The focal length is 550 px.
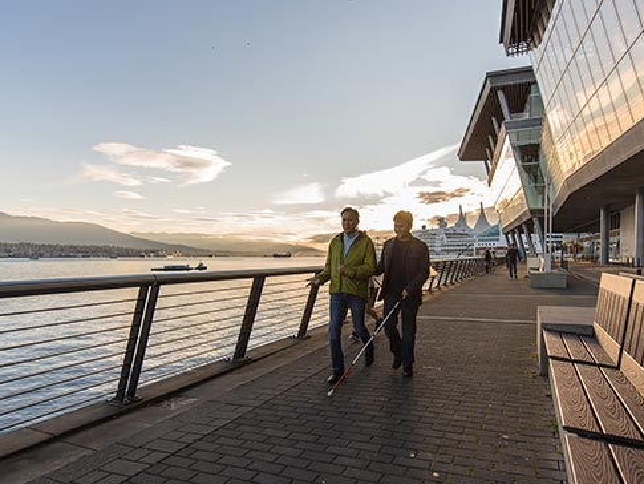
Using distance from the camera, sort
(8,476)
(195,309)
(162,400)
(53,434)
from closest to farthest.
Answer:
1. (8,476)
2. (53,434)
3. (162,400)
4. (195,309)

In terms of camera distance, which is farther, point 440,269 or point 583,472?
point 440,269

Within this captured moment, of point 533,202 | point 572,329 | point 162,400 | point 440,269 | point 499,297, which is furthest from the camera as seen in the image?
point 533,202

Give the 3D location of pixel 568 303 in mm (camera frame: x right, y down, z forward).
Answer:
(6037, 1510, 13255)

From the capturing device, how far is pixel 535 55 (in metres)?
27.9

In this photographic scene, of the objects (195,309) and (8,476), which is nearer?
(8,476)

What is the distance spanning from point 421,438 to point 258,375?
2276 millimetres

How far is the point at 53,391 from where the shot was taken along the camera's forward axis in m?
9.01

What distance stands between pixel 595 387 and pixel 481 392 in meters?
1.70

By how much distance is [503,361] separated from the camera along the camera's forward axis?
6.54m

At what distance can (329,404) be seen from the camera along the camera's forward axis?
4.72 meters

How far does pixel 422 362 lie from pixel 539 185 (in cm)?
3868

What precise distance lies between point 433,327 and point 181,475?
6.54 m

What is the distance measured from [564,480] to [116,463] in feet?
8.80

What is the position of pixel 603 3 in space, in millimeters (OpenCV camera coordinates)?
(8666, -7325, 16576)

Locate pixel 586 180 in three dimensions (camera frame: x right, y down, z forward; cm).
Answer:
(1172, -273, 2398)

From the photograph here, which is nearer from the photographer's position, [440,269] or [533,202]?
[440,269]

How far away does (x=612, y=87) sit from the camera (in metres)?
17.6

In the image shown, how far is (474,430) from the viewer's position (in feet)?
13.3

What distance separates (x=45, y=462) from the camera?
3.47 m

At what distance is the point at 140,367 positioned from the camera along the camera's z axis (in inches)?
187

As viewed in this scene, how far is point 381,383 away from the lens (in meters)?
5.48

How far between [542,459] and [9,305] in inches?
1244
